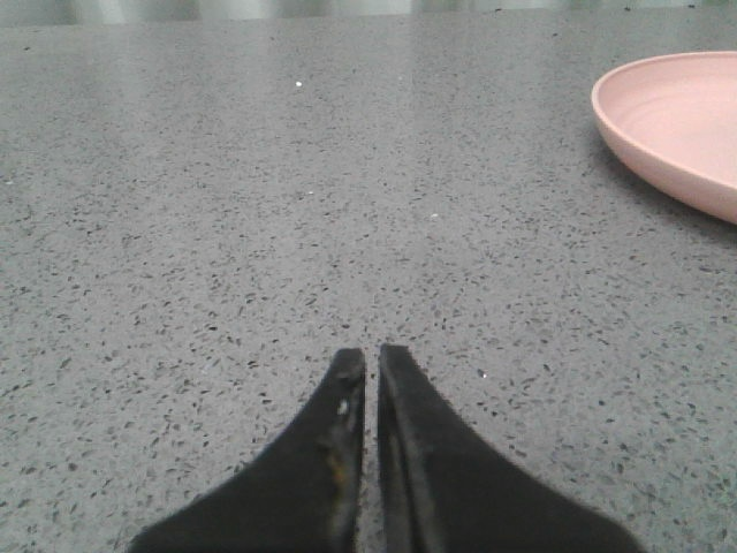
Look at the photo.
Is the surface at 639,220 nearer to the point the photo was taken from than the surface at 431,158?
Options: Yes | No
Yes
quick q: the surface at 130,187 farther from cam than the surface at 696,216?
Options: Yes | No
Yes
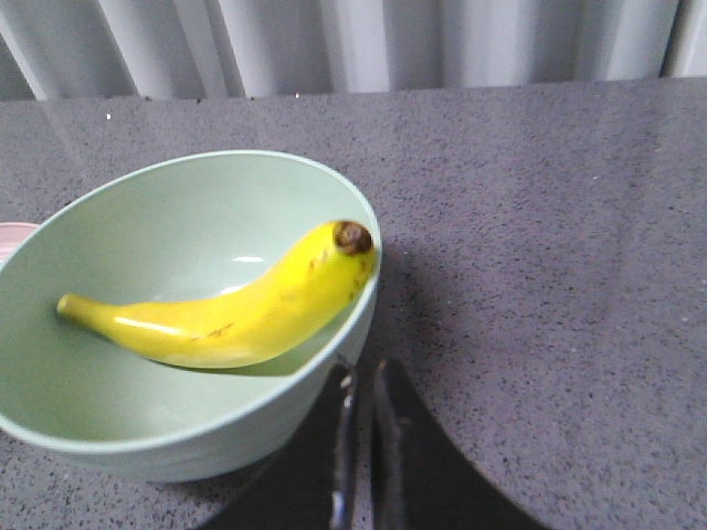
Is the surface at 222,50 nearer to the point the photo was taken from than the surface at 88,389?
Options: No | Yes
No
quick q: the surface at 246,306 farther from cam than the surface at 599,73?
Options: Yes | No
No
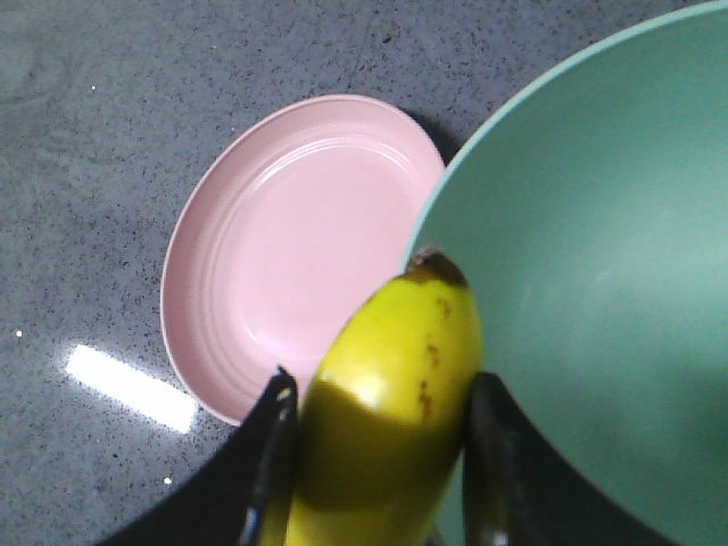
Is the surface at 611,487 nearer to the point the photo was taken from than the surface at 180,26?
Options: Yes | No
Yes
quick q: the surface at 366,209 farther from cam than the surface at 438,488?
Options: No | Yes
Yes
